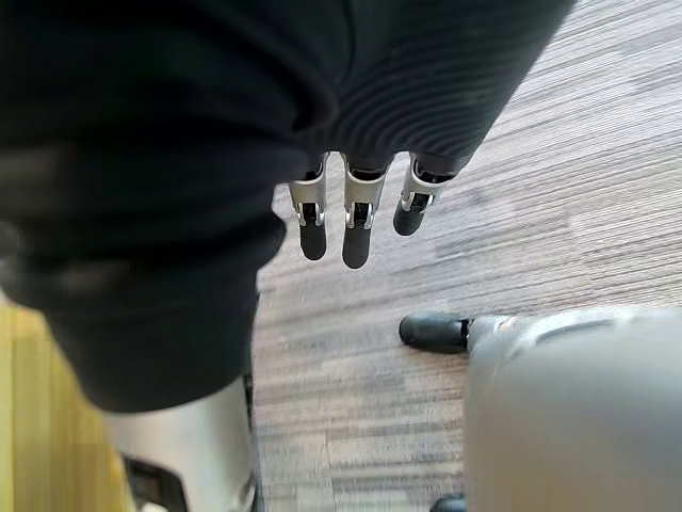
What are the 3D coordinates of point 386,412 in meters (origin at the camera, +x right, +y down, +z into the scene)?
(0.089, 0.238, 0.535)

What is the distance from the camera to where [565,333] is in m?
0.119

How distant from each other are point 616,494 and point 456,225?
18.94 inches

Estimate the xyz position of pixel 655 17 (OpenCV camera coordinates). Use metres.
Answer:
(0.514, -0.402, 0.478)

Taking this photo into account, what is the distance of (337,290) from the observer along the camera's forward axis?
23.38 inches

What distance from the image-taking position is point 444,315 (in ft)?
1.686

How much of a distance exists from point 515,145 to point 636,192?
0.181 meters

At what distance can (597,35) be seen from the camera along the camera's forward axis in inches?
19.95

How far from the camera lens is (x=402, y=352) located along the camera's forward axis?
539mm

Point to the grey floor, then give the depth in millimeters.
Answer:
(553,191), 495 millimeters

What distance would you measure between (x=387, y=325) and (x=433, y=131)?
501 mm

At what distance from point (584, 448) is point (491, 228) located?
0.482 m

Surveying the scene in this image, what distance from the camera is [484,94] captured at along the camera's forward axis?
6.5cm

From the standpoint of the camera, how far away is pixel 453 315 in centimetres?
51.2

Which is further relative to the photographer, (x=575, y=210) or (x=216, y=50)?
(x=575, y=210)

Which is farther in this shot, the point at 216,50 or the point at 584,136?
the point at 584,136

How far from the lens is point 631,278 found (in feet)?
1.458

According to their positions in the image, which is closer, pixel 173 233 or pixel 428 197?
pixel 173 233
